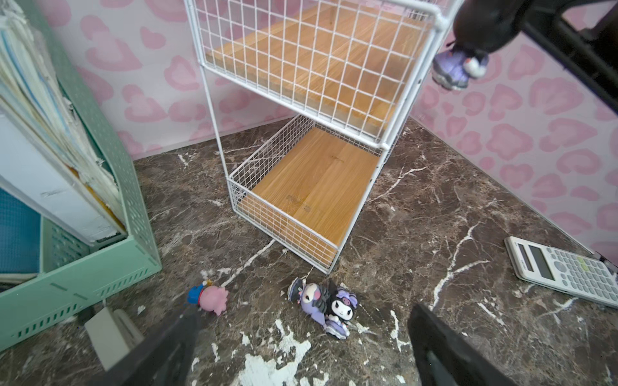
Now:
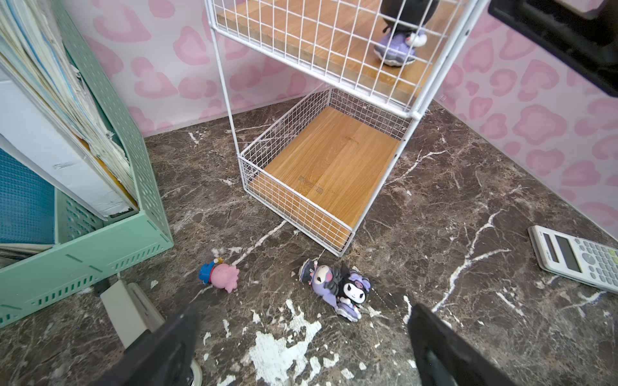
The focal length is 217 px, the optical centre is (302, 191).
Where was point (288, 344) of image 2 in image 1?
[277, 366]
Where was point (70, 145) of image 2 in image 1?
[59, 173]
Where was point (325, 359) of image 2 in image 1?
[315, 379]
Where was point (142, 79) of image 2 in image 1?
[132, 104]
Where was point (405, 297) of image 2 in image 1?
[391, 312]
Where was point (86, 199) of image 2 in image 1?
[72, 226]
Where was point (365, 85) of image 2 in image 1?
[340, 119]
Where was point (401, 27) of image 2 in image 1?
[366, 74]
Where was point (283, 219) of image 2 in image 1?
[272, 238]
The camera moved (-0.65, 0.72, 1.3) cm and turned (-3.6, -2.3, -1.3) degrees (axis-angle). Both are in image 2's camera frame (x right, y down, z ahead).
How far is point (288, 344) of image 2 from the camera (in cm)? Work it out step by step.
Match in image 1: (277, 366)
Lens distortion: small, but non-square pixels can throw off triangulation
Estimated depth ≈ 27.0 cm
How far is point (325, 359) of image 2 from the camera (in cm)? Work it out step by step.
Match in image 1: (315, 379)
Lens distortion: small, but non-square pixels can throw off triangulation
Estimated depth ≈ 26.6 cm
